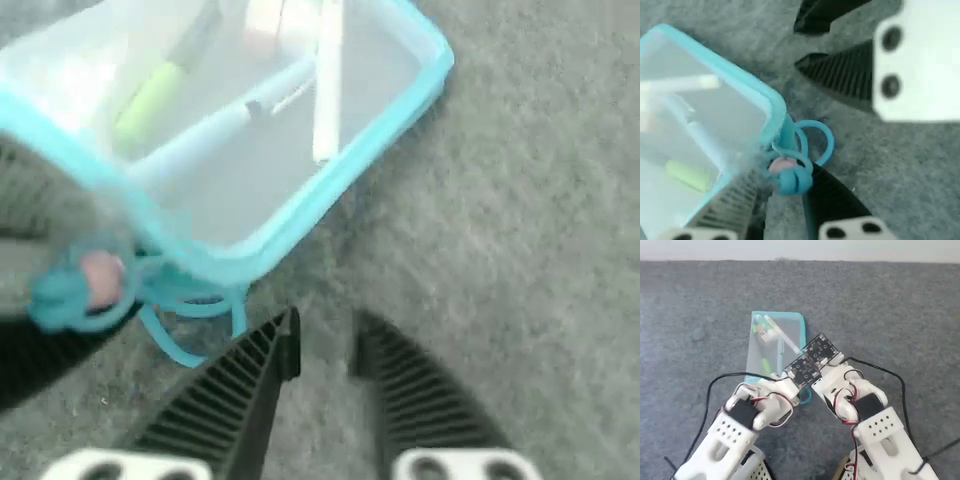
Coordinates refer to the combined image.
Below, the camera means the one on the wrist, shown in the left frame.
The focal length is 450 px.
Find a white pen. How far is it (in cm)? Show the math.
Pixel: (328, 90)
Edges: (316, 80), (340, 81)
Apparent size = sqrt((340 - 316)**2 + (81 - 80)**2) = 24 px
True size ~ 1.4 cm
Distance from the camera = focal length * true size / apparent size = 450 * 1.4 / 24 = 26.2 cm
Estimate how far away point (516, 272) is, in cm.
23.8
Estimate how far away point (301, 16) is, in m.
0.25
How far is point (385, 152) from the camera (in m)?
0.24
